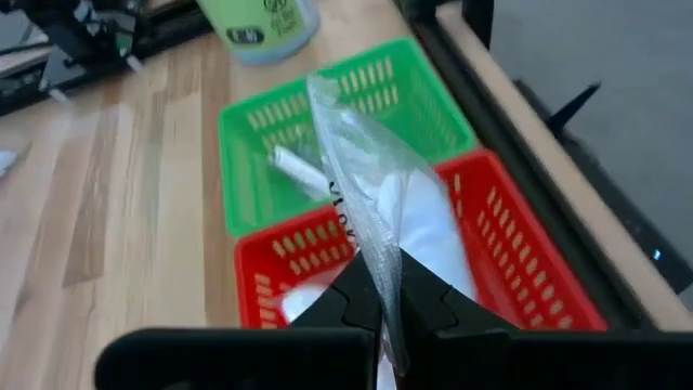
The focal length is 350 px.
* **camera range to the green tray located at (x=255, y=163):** 27.1 cm
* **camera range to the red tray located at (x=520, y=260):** 18.1 cm
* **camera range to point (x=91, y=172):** 35.7 cm
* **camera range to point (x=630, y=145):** 107.8 cm
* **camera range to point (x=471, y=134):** 19.6 cm
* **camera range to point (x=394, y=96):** 28.4 cm
